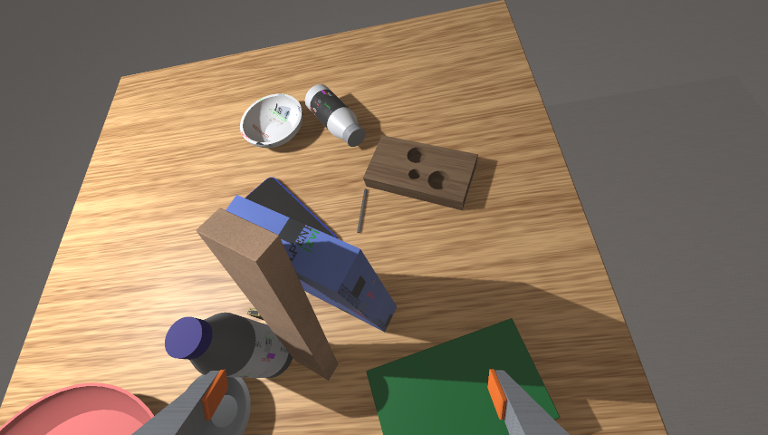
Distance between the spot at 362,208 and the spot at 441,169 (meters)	0.11
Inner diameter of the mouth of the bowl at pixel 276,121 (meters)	0.09
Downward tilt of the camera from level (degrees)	63
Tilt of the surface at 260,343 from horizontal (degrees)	90
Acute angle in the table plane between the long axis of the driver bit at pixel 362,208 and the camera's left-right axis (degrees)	83
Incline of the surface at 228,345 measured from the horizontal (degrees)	66
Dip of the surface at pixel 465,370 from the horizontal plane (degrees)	0
